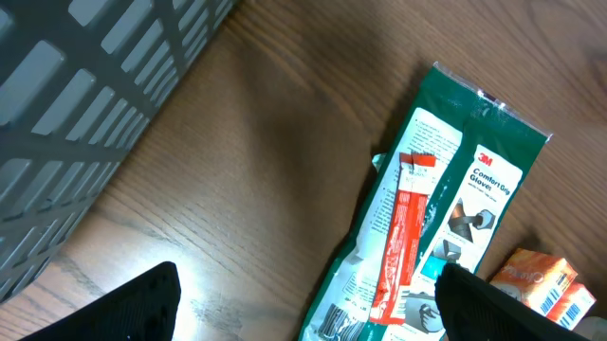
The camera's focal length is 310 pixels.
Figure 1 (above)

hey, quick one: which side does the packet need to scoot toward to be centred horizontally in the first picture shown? Left
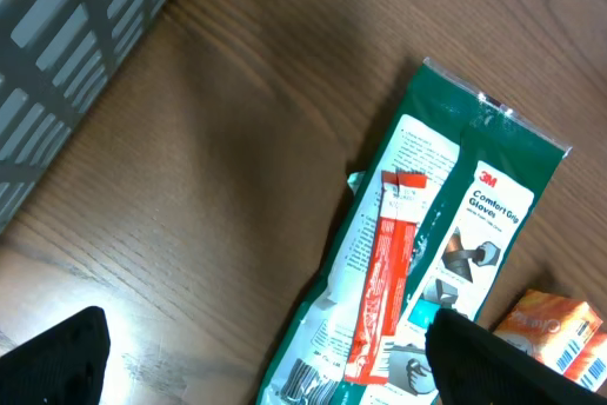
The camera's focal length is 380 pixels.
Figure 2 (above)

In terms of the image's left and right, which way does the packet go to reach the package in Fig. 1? Left
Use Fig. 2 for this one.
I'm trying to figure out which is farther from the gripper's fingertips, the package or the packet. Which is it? The packet
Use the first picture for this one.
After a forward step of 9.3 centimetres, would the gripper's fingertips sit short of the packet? Yes
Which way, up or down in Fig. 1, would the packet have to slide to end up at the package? Up
